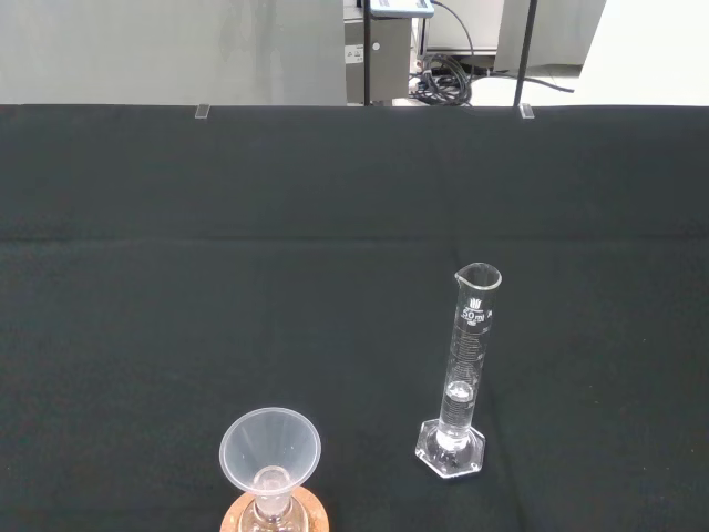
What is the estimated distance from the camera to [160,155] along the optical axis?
935 millimetres

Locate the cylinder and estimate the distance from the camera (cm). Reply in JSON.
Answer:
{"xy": [462, 378], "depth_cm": 51.1}

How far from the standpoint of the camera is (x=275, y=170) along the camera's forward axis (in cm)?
91.4

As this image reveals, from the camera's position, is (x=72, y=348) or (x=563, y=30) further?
(x=563, y=30)

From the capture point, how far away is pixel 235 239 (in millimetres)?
796

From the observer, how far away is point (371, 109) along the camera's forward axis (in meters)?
1.05

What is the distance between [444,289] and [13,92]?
42.40 inches

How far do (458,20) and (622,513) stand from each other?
2.43m

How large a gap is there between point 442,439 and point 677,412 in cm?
22.6

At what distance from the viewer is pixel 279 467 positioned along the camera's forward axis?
450 mm

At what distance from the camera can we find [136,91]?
4.980ft

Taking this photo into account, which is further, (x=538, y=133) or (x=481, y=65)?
(x=481, y=65)

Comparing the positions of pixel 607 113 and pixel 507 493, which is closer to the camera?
pixel 507 493

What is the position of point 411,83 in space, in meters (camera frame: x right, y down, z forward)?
(0.216, -0.731, 2.697)

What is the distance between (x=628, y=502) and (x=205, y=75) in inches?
53.19

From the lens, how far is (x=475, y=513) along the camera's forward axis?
53.9 centimetres

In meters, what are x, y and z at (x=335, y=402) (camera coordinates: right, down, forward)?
(-0.020, 0.124, 0.618)

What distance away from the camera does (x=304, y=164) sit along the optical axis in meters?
0.93
